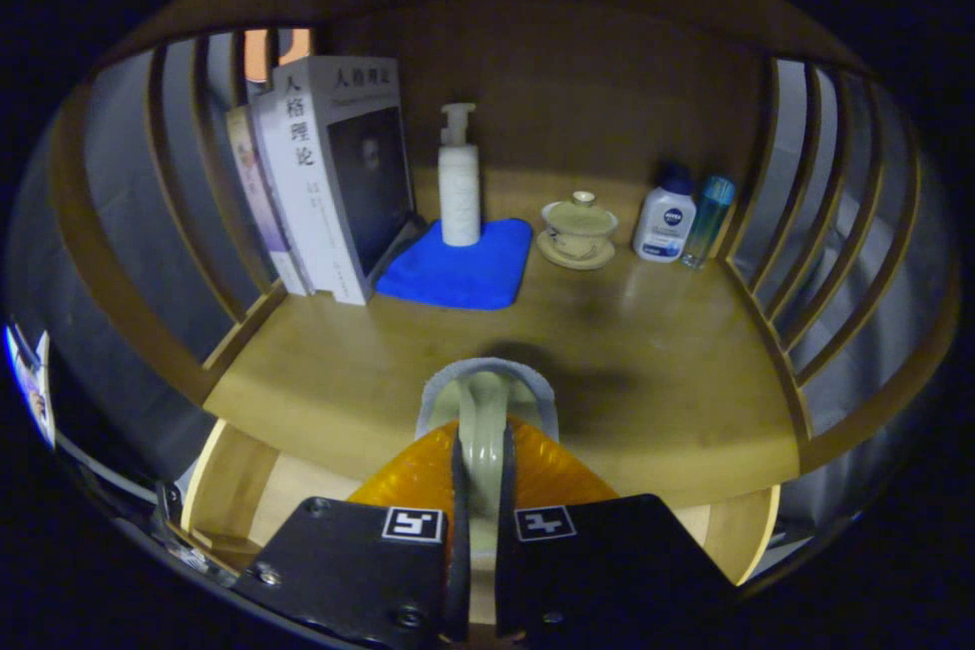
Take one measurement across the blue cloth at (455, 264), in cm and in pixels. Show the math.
True size: about 13.5 cm
Edge pixels: (390, 264), (525, 264)
Size in pixels = 525 - 390 = 135 px
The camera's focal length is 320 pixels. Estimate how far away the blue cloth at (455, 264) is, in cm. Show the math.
Depth = focal length * true size / size in pixels = 320 * 13.5 / 135 = 32.0 cm
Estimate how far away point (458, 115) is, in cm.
28.4
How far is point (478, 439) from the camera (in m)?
0.120
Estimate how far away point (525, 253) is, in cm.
35.1
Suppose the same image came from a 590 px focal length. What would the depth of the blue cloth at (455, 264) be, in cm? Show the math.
Depth = focal length * true size / size in pixels = 590 * 13.5 / 135 = 59.0 cm
